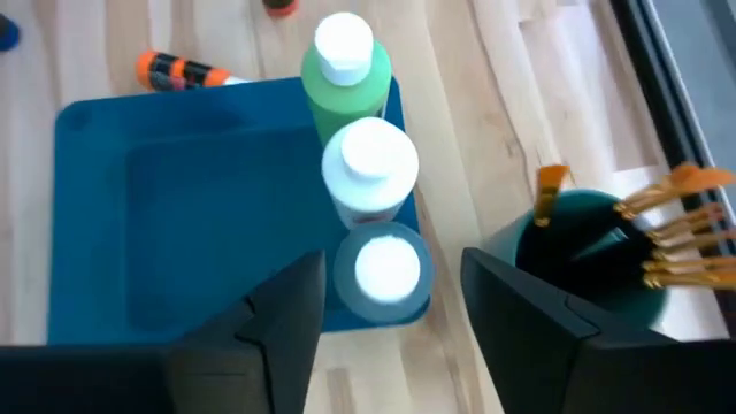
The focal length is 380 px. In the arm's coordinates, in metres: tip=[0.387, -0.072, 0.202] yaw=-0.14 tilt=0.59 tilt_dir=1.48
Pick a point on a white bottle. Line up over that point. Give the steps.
White bottle: at (369, 156)
Spot straight below the gripper: (396, 274)
Gap right in the picture ≈ -0.011 m
Gap up in the picture ≈ 0.051 m
Picture right, in the arm's axes = (cos(yaw), sin(yaw)) = (cos(-0.14), sin(-0.14)) = (0.990, -0.140)
Picture up, in the arm's axes = (-sin(yaw), cos(yaw)) = (0.140, 0.990)
Move = gap right × picture right + gap up × picture up = -0.011 × (0.990, -0.140) + 0.051 × (0.140, 0.990) = (-0.004, 0.052) m
Goal = tip + move = (0.387, -0.072) + (-0.004, 0.052) = (0.383, -0.020) m
Length of the move = √((-0.004)² + 0.052²) = 0.052 m
Lined up before moving (within 0.02 m)? 0.052 ≥ 0.02, so no
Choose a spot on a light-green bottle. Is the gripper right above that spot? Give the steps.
Light-green bottle: at (346, 64)
Spot straight below the gripper: (396, 274)
Gap right in the picture ≈ -0.022 m
Gap up in the picture ≈ 0.097 m
Picture right, in the arm's axes = (cos(yaw), sin(yaw)) = (cos(-0.14), sin(-0.14)) = (0.990, -0.140)
Picture up, in the arm's axes = (-sin(yaw), cos(yaw)) = (0.140, 0.990)
Move = gap right × picture right + gap up × picture up = -0.022 × (0.990, -0.140) + 0.097 × (0.140, 0.990) = (-0.008, 0.099) m
Goal = tip + move = (0.387, -0.072) + (-0.008, 0.099) = (0.379, 0.027) m
Length of the move = √((-0.008)² + 0.099²) = 0.099 m
Lined up (within 0.02 m)? 0.099 ≥ 0.02, so no
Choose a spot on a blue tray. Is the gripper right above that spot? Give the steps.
Blue tray: at (192, 205)
Spot straight below the gripper: (396, 274)
Gap right in the picture ≈ -0.171 m
Gap up in the picture ≈ 0.066 m
Picture right, in the arm's axes = (cos(yaw), sin(yaw)) = (cos(-0.14), sin(-0.14)) = (0.990, -0.140)
Picture up, in the arm's axes = (-sin(yaw), cos(yaw)) = (0.140, 0.990)
Move = gap right × picture right + gap up × picture up = -0.171 × (0.990, -0.140) + 0.066 × (0.140, 0.990) = (-0.160, 0.089) m
Goal = tip + move = (0.387, -0.072) + (-0.160, 0.089) = (0.227, 0.017) m
Length of the move = √((-0.160)² + 0.089²) = 0.183 m
Lined up (within 0.02 m)? 0.183 ≥ 0.02, so no
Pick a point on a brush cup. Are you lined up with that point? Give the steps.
Brush cup: at (633, 300)
Spot straight below the gripper: (396, 274)
Gap right in the picture ≈ 0.134 m
Gap up in the picture ≈ -0.012 m
Picture right, in the arm's axes = (cos(yaw), sin(yaw)) = (cos(-0.14), sin(-0.14)) = (0.990, -0.140)
Picture up, in the arm's axes = (-sin(yaw), cos(yaw)) = (0.140, 0.990)
Move = gap right × picture right + gap up × picture up = 0.134 × (0.990, -0.140) + (-0.012) × (0.140, 0.990) = (0.131, -0.031) m
Goal = tip + move = (0.387, -0.072) + (0.131, -0.031) = (0.518, -0.103) m
Length of the move = √(0.131² + (-0.031)²) = 0.135 m
Lined up (within 0.02 m)? 0.135 ≥ 0.02, so no
